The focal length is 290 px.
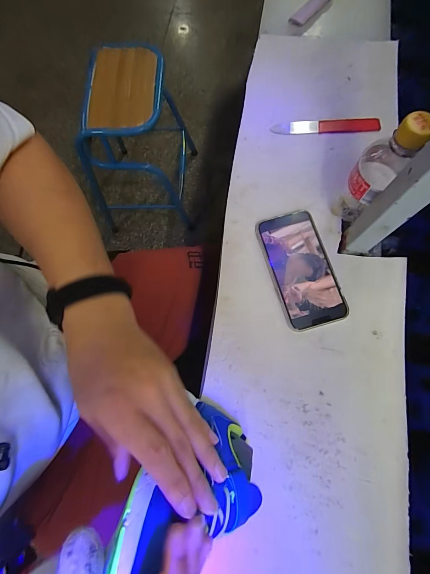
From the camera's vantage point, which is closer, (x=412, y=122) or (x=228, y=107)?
(x=412, y=122)

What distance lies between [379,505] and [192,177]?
123.1cm

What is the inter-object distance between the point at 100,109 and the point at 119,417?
1056 millimetres

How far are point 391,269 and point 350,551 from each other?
33.7 centimetres

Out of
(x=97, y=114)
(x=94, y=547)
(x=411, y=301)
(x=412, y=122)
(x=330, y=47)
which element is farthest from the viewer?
(x=97, y=114)

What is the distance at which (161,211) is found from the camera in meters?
1.240

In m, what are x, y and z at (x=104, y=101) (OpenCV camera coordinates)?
(-0.361, -0.604, 0.946)

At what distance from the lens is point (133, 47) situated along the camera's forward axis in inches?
33.17

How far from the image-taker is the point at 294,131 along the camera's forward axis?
46.2cm

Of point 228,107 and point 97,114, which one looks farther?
point 228,107

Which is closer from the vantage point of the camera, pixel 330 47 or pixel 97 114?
pixel 330 47

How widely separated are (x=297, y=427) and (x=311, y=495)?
74mm

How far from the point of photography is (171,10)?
1.554m

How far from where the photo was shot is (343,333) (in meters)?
0.380

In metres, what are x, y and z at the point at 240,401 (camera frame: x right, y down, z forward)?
(0.032, 0.143, 0.362)

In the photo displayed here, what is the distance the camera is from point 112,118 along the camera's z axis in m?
0.979

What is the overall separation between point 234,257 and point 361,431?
10.67 inches

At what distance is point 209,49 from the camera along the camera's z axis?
4.497 ft

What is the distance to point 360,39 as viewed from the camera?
1.668ft

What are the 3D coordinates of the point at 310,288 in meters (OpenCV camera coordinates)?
(0.127, 0.002, 0.386)

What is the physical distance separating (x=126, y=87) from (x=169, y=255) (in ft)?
2.179

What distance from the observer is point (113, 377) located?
22.4 centimetres

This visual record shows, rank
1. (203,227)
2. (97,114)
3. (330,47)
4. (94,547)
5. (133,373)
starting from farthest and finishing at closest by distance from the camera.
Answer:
(203,227) > (97,114) > (330,47) > (133,373) > (94,547)
